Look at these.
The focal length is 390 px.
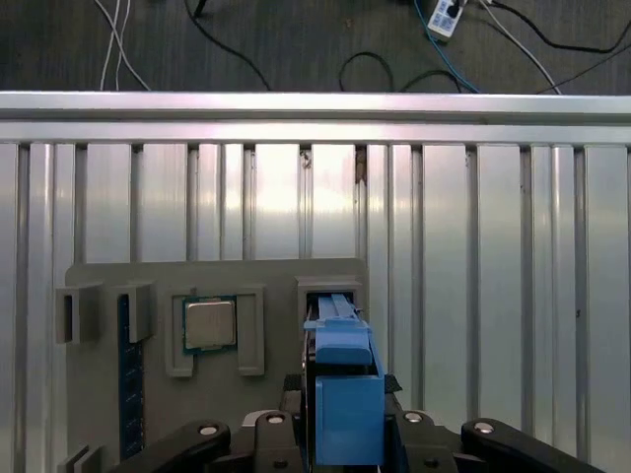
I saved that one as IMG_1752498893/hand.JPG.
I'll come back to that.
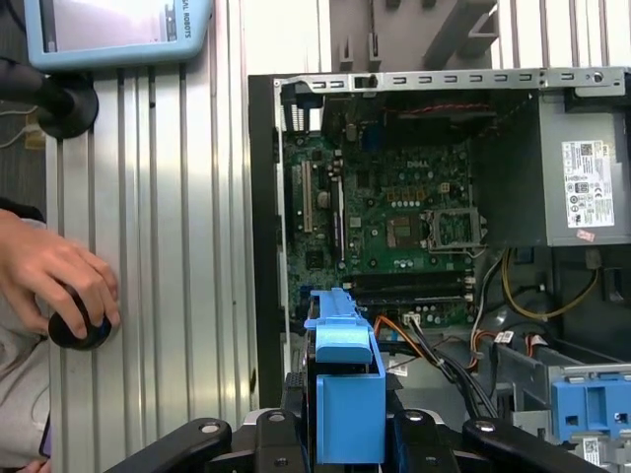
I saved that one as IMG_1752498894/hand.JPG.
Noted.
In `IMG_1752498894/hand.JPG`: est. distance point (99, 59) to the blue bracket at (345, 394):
20.4 inches
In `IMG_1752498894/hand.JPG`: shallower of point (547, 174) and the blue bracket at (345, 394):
The blue bracket at (345, 394)
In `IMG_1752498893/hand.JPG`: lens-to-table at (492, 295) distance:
11.0 inches
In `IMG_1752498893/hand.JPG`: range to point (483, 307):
11.0 inches
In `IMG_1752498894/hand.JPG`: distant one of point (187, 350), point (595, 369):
Point (187, 350)
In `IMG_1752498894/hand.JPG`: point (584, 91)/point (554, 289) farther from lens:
Point (554, 289)
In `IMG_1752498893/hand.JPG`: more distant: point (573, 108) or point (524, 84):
Point (524, 84)
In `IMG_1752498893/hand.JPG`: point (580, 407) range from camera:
11.0 inches
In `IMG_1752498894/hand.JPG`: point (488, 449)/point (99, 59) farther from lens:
Point (99, 59)
